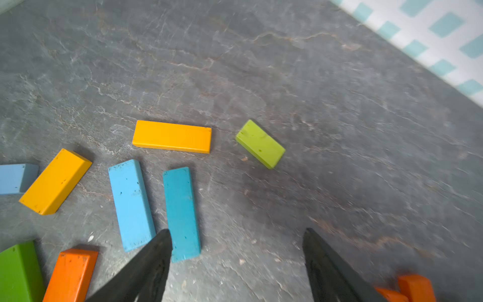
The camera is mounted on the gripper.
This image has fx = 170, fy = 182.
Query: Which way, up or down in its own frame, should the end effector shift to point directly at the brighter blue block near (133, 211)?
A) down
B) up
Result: A) down
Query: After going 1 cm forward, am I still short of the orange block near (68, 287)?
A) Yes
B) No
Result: A) Yes
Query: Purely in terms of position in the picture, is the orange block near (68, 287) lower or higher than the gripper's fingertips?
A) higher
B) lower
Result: B) lower
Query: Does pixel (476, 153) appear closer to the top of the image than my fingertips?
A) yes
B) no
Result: A) yes
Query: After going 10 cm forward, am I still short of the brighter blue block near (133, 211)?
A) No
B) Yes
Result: A) No
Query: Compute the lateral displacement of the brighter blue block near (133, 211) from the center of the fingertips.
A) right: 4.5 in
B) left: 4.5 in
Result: B) left: 4.5 in
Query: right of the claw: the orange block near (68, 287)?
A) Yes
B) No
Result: B) No
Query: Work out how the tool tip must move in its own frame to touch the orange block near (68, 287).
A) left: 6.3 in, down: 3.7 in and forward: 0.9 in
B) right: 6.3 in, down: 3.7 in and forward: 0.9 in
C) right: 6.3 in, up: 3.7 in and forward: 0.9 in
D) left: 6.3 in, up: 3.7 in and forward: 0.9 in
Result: A) left: 6.3 in, down: 3.7 in and forward: 0.9 in
